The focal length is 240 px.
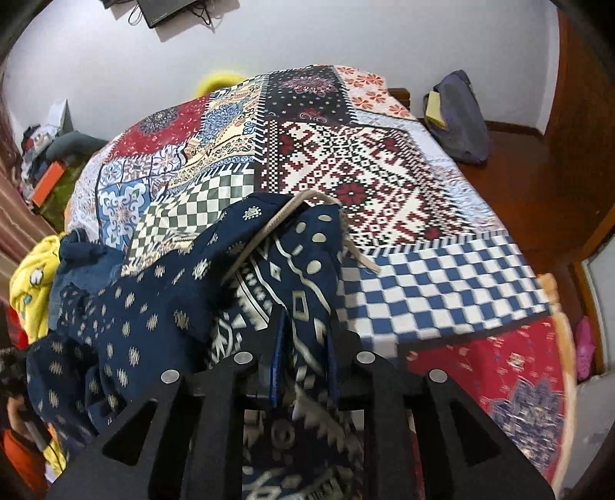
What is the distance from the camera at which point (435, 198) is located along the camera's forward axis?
235mm

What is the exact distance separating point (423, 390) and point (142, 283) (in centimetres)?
18.5

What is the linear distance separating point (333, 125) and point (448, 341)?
0.312 metres

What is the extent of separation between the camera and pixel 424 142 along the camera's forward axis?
0.299 m

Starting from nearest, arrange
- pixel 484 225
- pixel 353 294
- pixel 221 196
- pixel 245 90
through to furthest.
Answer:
pixel 353 294, pixel 484 225, pixel 221 196, pixel 245 90

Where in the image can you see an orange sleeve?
(19, 454)

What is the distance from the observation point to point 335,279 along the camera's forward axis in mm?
121

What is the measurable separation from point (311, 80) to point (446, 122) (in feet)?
2.870

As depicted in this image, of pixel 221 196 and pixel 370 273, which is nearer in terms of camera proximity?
pixel 370 273

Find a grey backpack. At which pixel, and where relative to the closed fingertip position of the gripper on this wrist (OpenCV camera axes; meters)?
[457,119], offset (0.740, -0.663, 0.663)

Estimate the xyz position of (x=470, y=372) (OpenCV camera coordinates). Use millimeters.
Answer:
(109, 76, 108)

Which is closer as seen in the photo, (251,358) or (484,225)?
(251,358)

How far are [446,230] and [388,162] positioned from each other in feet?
0.401

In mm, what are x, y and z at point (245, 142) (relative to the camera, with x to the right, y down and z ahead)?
(-70, -143, 277)

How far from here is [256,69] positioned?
855mm

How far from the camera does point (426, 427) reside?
50mm

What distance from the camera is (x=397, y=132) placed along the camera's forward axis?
30.7 centimetres

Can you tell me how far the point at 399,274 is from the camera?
18.3cm

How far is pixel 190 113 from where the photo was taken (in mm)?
408
